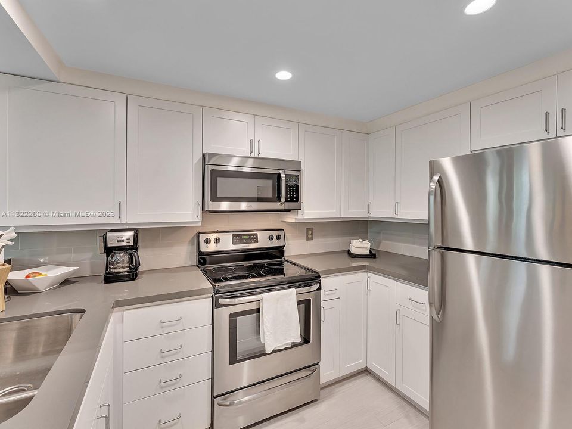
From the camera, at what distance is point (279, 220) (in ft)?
8.71

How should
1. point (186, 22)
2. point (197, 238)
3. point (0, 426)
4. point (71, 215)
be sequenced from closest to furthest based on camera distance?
1. point (0, 426)
2. point (186, 22)
3. point (71, 215)
4. point (197, 238)

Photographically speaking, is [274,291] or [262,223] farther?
[262,223]

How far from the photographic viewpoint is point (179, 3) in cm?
114

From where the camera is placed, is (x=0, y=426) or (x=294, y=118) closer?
(x=0, y=426)

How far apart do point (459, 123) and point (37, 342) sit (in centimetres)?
277

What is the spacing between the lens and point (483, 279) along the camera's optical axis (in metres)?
1.29

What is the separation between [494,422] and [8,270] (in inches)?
93.5

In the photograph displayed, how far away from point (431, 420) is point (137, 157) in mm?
2374

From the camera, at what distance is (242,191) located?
2.14 metres

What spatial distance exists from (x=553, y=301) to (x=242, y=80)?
77.5 inches

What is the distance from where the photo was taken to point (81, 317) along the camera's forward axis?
4.26ft

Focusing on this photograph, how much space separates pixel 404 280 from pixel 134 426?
6.24 feet

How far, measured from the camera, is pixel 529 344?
1139 mm

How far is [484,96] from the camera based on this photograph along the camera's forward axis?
1850mm

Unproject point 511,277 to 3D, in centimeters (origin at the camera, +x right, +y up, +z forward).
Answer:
(97, -27, 119)

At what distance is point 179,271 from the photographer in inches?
81.0

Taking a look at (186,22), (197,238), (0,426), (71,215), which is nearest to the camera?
(0,426)

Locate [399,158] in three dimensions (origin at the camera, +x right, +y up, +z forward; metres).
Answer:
(1.01, 0.50, 2.47)

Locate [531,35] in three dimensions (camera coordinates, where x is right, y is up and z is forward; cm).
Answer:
(119, 87, 134)

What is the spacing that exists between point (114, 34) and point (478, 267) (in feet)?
6.83

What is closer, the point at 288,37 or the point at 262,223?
the point at 288,37

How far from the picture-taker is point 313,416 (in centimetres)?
195
